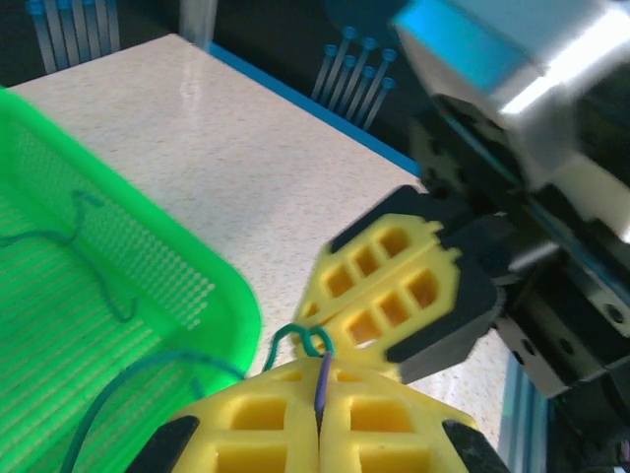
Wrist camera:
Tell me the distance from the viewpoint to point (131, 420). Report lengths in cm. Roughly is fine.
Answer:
30 cm.
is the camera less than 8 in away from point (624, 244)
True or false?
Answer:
True.
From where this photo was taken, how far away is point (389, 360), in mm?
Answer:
113 mm.
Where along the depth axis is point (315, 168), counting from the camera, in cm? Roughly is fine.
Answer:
56 cm.
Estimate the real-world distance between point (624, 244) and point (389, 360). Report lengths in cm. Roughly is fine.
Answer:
7 cm.
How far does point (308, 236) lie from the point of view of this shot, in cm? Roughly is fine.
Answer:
48 cm.
